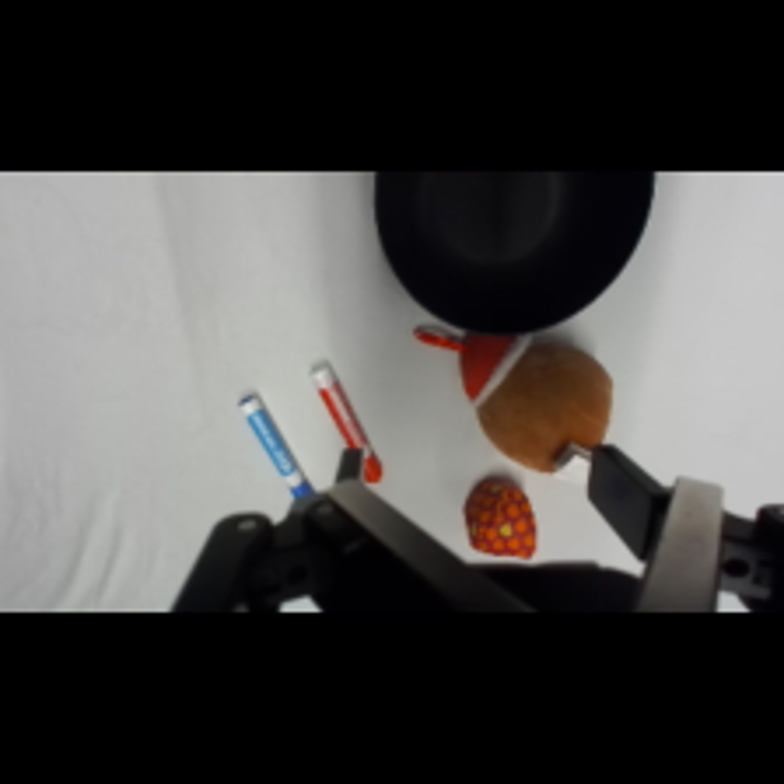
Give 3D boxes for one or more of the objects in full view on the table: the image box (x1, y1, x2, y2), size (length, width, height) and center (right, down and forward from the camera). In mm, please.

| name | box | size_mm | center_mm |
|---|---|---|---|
| orange patterned bean bag | [466, 480, 536, 560] | [59, 58, 55] | [99, 112, 392] |

